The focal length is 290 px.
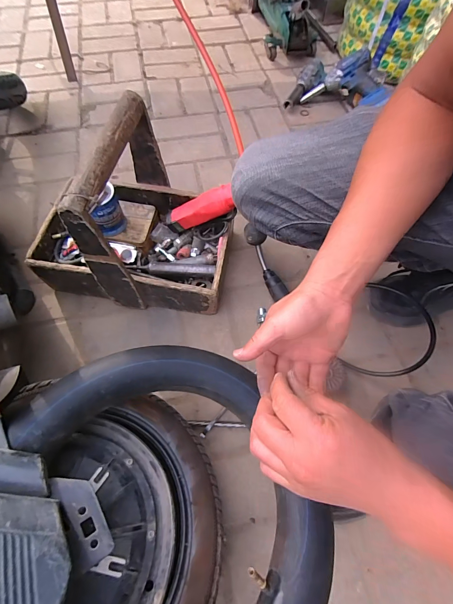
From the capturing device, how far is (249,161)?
0.41m

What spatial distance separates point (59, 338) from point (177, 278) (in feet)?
0.84

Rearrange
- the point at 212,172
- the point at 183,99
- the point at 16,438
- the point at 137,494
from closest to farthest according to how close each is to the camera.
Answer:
the point at 16,438 → the point at 137,494 → the point at 212,172 → the point at 183,99

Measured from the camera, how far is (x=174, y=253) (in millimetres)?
629

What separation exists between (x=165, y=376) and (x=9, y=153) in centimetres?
81.7

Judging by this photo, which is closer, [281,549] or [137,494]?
[281,549]

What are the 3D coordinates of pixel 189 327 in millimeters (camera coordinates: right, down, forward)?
(-74, 50, 585)

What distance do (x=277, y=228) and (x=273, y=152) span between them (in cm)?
10.1

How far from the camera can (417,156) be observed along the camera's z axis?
0.27 meters

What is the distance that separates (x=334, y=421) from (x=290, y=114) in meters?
0.93

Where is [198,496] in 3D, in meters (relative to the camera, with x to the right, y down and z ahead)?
(-0.035, 0.246, 0.371)

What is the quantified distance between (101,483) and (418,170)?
18.45 inches

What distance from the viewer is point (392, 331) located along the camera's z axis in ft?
1.94

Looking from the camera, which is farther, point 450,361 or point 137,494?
point 450,361

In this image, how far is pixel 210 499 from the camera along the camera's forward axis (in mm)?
373

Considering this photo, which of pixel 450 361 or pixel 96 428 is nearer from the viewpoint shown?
pixel 96 428

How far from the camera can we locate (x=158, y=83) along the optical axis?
92.3 cm

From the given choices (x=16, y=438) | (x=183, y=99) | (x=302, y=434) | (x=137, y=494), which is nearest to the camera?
(x=302, y=434)

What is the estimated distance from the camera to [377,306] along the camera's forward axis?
575 millimetres

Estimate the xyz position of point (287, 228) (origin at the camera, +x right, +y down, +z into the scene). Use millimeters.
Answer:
(87, -104, 416)

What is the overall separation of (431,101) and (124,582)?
0.56m

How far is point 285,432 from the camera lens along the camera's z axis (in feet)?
0.77

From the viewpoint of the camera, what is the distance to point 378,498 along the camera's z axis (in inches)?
8.53
